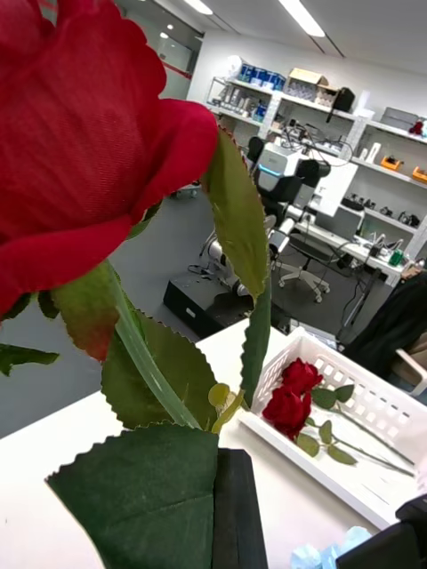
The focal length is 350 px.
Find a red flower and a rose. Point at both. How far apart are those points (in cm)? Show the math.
Red flower: at (286, 412), depth ≈ 62.2 cm
Rose: at (298, 376), depth ≈ 67.4 cm
Offset in the image plane ≈ 6.0 cm
Depth offset = 67.4 - 62.2 = 5.2 cm
Distance = √(offset in the image plane² + depth offset²) = √(6.0² + 5.2²) = 7.9 cm
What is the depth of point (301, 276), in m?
3.79
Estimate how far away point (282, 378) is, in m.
0.76
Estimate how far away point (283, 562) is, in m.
0.46
